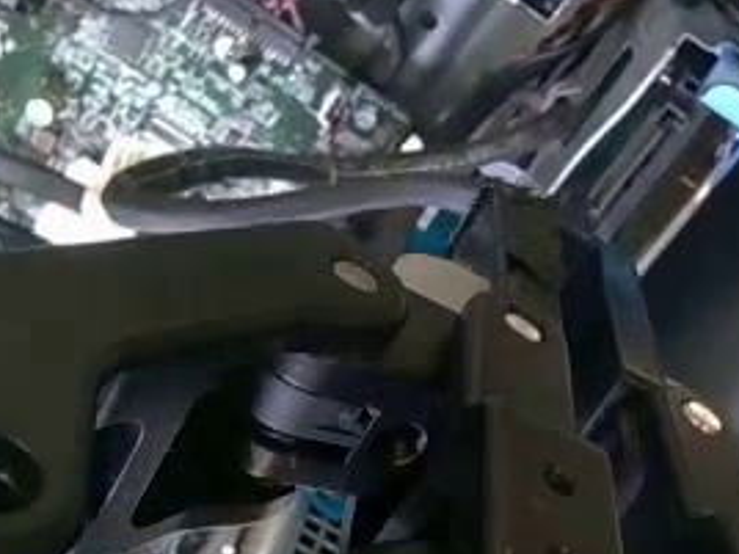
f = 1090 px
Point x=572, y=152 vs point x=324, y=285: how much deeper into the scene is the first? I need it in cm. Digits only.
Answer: 10.4
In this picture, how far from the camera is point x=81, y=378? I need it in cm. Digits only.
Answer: 8.2
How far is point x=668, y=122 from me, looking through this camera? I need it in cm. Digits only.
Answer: 19.7
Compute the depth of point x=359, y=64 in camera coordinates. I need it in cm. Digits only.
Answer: 34.2
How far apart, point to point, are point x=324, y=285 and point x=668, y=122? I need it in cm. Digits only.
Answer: 11.2
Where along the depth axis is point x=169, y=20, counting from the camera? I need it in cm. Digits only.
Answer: 34.1
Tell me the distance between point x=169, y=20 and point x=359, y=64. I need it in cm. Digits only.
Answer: 5.8
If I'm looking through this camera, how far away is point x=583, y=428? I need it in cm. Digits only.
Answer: 12.7
